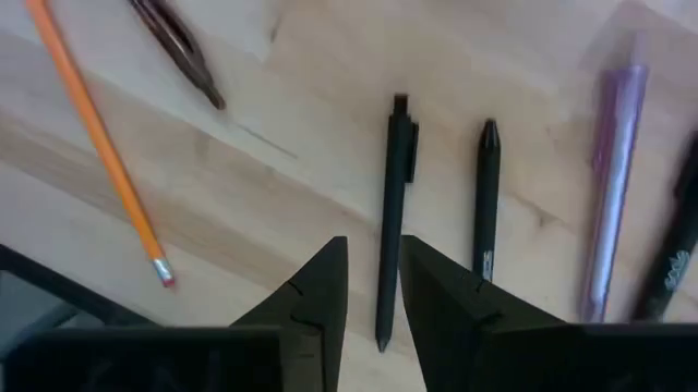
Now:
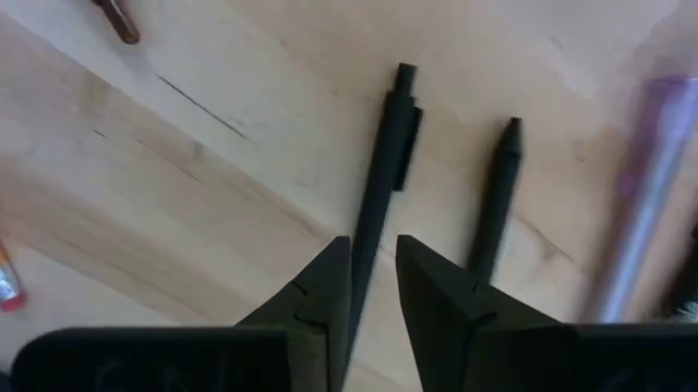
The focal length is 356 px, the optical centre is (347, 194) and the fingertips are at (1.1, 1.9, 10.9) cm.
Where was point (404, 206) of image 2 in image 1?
[416, 193]
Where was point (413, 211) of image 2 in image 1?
[424, 197]
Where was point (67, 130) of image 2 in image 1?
[189, 169]
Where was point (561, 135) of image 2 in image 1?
[536, 126]
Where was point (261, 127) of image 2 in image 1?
[307, 151]
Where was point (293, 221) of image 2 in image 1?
[338, 213]
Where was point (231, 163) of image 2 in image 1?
[292, 178]
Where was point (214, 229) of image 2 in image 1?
[286, 224]
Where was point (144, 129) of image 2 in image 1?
[235, 162]
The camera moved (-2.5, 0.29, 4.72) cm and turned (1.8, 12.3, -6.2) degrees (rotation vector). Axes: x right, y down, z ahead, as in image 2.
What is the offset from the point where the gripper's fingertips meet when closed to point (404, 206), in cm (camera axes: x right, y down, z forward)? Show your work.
Match in image 1: (416, 193)
Lens distortion: small
Corrected for the turn = (416, 193) rotated by (-1.8, -12.3, 6.2) degrees = (338, 207)
Shift in x = 338 - 404 = -66 px
Pixels from centre = 338 - 347 = -9 px
Depth = (focal length * move right - pixels from centre * move ahead) / shift = (356 * (-2.5) - (-9) * 4.72) / (-66) = (-890 - (-42.48)) / (-66) = -847.52 / (-66) = 12.8 cm
Right of the camera = (x - centre x) * depth / focal length = (404 - 347) * 12.8 / 356 = 2.0 cm
Down from the camera = (y - centre y) * depth / focal length = (206 - 194) * 12.8 / 356 = 0.4 cm
From the fingertips = (right, down, depth) - fingertips = (2.0, 0.4, 12.8) - (1.1, 1.9, 10.9) = (0.9, -1.5, 1.9) cm
Would closing now pinch that exact spot? no
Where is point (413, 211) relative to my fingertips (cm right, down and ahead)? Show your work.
Match in image 1: (424, 197)
Lens distortion: small
Corrected for the turn = (424, 197) rotated by (-1.8, -12.3, 6.2) degrees = (345, 212)
Shift in x = 345 - 413 = -68 px
Pixels from centre = 345 - 347 = -2 px
Depth = (focal length * move right - pixels from centre * move ahead) / shift = (356 * (-2.5) - (-2) * 4.72) / (-68) = (-890 - (-9.44)) / (-68) = -880.56 / (-68) = 12.9 cm
Right of the camera = (x - centre x) * depth / focal length = (413 - 347) * 12.9 / 356 = 2.4 cm
Down from the camera = (y - centre y) * depth / focal length = (211 - 194) * 12.9 / 356 = 0.6 cm
From the fingertips = (right, down, depth) - fingertips = (2.4, 0.6, 12.9) - (1.1, 1.9, 10.9) = (1.3, -1.3, 2.0) cm
Would closing now pinch that exact spot? no
